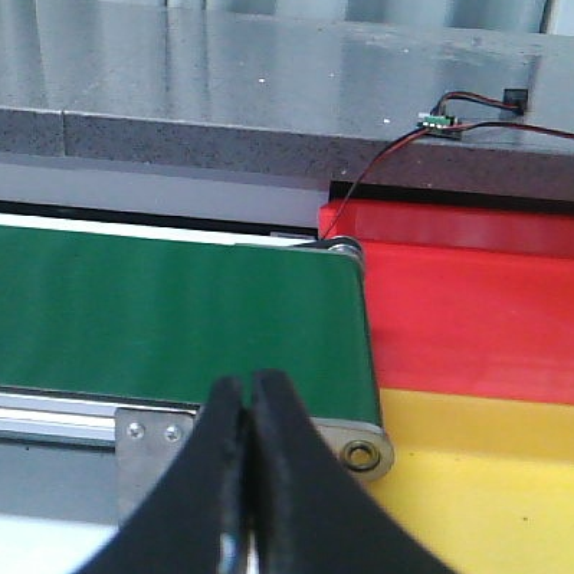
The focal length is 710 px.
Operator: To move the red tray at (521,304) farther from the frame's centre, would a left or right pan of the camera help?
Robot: left
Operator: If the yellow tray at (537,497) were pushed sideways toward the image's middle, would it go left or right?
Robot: left
